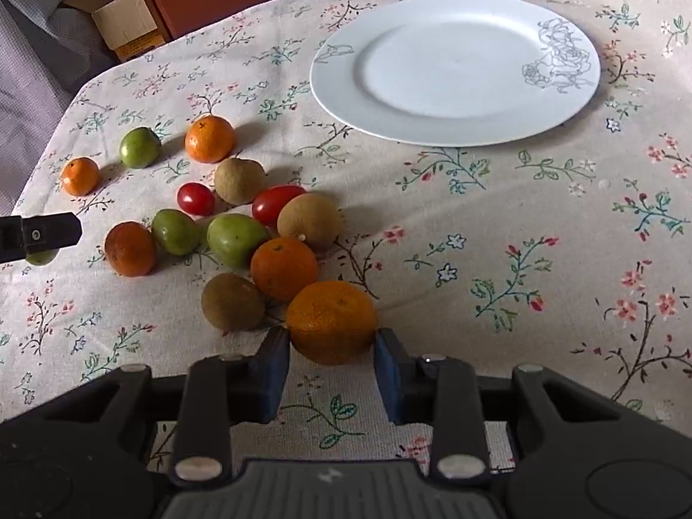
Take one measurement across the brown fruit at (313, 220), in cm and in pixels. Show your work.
Actual size: about 3.0 cm
Endpoints: (283, 207), (339, 232)
Apparent size = sqrt((339 - 283)^2 + (232 - 207)^2) = 61 px
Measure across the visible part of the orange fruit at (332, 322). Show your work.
Actual size: about 2.8 cm
Endpoints: (323, 281), (342, 363)
Apparent size = sqrt((342 - 323)^2 + (363 - 281)^2) = 84 px
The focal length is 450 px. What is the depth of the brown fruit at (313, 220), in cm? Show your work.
Distance from the camera = focal length * actual size / apparent size = 450 * 3.0 / 61 = 22.1 cm
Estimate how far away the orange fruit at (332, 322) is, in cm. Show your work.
Distance from the camera = focal length * actual size / apparent size = 450 * 2.8 / 84 = 15.0 cm
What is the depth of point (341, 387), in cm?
17.2
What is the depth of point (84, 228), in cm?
29.2
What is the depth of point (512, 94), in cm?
25.4
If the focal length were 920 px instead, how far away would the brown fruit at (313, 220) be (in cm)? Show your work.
Distance from the camera = focal length * actual size / apparent size = 920 * 3.0 / 61 = 45.2 cm
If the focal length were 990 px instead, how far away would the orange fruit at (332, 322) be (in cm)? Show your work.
Distance from the camera = focal length * actual size / apparent size = 990 * 2.8 / 84 = 33.0 cm
